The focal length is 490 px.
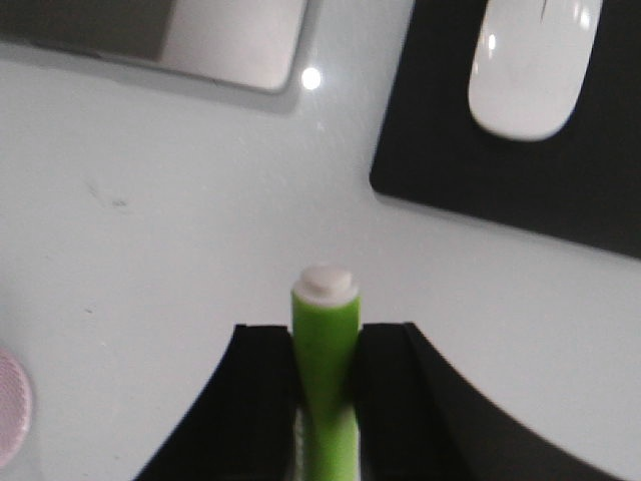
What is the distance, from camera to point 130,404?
11.82 inches

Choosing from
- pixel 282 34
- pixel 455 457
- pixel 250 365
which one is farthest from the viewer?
pixel 282 34

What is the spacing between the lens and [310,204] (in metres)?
0.305

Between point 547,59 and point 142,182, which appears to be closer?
point 547,59

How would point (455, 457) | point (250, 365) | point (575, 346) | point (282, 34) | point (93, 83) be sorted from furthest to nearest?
1. point (93, 83)
2. point (282, 34)
3. point (575, 346)
4. point (250, 365)
5. point (455, 457)

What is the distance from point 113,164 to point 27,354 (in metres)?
0.132

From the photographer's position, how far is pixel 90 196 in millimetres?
327

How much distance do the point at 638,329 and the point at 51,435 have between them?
34.5cm

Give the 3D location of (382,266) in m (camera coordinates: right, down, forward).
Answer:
(0.038, 0.022, 0.293)

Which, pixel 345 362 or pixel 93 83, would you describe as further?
pixel 93 83

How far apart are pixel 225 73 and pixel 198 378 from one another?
190mm

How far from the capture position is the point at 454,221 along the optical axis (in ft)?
0.954

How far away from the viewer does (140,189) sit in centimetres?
32.3

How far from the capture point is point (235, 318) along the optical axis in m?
0.300

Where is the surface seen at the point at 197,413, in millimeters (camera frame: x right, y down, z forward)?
(-20, 30, 81)

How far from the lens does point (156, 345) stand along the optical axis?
30.4cm

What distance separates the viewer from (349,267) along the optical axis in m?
0.296

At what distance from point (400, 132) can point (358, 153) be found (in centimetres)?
2.8

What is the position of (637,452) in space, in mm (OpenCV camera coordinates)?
(167, 116, 258)

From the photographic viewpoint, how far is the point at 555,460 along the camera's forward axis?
0.066 metres

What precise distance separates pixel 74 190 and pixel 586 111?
322mm

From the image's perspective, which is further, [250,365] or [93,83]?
[93,83]

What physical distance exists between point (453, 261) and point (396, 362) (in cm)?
20.1
